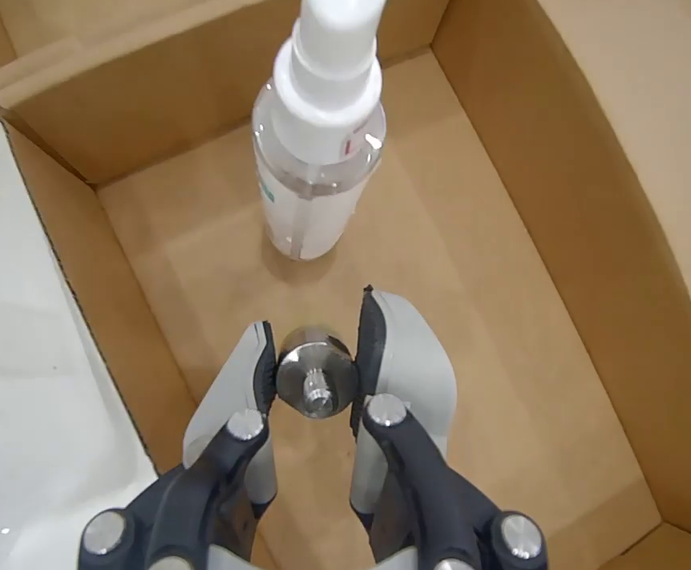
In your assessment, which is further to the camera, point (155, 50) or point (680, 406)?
point (680, 406)

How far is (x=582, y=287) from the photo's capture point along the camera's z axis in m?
0.201

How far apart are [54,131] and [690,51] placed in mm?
322

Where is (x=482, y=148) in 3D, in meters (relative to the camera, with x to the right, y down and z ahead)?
(0.077, -0.077, 0.224)

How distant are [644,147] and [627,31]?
0.222ft

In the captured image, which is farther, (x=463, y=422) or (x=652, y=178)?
(x=463, y=422)

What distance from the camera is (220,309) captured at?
19.0 centimetres

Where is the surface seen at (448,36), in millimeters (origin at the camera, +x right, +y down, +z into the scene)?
(54, -132, 211)

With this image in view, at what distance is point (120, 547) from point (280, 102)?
0.099 meters

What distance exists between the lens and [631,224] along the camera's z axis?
165 mm

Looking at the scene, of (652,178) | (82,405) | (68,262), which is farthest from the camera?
(82,405)

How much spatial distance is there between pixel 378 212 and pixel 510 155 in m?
0.076

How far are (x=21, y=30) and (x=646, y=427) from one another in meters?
0.399

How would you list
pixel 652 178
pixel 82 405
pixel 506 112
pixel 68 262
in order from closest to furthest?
pixel 68 262 → pixel 652 178 → pixel 82 405 → pixel 506 112

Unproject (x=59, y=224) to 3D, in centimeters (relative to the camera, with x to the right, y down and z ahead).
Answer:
(-10.7, -2.3, 13.8)

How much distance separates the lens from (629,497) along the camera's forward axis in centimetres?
20.4

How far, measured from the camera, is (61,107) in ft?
0.474

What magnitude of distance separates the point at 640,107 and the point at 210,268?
0.696 ft

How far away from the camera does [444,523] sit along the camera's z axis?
0.206 feet

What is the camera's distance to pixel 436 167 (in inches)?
8.59

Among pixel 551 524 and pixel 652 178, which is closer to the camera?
pixel 652 178

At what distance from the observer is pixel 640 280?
0.560 feet

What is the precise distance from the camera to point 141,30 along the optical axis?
0.464 ft
